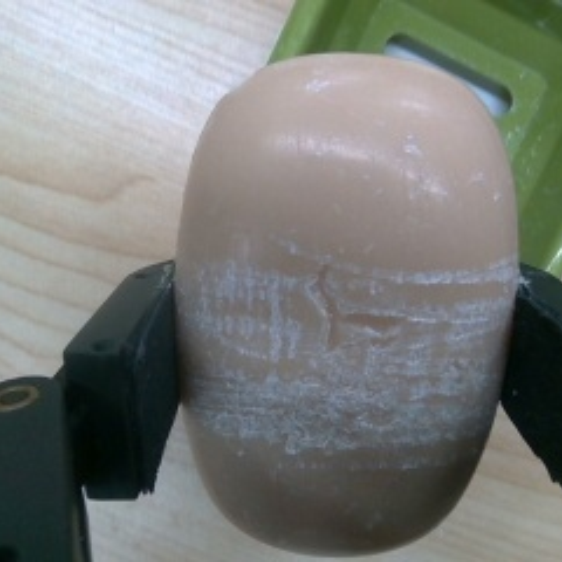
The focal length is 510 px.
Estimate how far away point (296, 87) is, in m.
0.069
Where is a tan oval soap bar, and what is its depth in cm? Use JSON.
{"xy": [345, 256], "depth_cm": 6.8}
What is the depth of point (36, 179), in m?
0.156
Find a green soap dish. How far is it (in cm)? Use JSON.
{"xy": [556, 59], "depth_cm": 14.7}
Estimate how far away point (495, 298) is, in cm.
7.6
